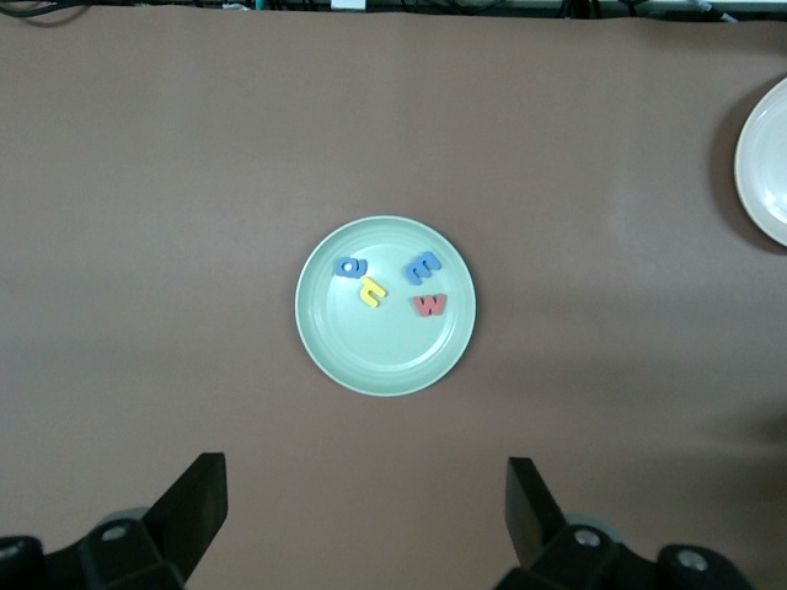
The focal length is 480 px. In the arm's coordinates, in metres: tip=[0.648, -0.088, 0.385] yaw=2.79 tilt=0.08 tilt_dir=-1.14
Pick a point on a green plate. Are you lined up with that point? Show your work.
Green plate: at (386, 349)
Going straight down, the gripper lands at: (407, 342)
Offset right in the picture ≈ -0.024 m
Offset up in the picture ≈ -0.008 m
Picture right, in the arm's axes = (cos(yaw), sin(yaw)) = (cos(2.79), sin(2.79)) = (-0.939, 0.344)
Picture up, in the arm's axes = (-sin(yaw), cos(yaw)) = (-0.344, -0.939)
Move = offset right × picture right + offset up × picture up = -0.024 × (-0.939, 0.344) + (-0.008) × (-0.344, -0.939) = (0.025, -0.001) m
Target = tip + move = (0.648, -0.088) + (0.025, -0.001) = (0.673, -0.089) m
Distance to move = √(0.025² + (-0.001)²) = 0.025 m
Lined up (within 0.02 m)? 0.025 ≥ 0.02, so no
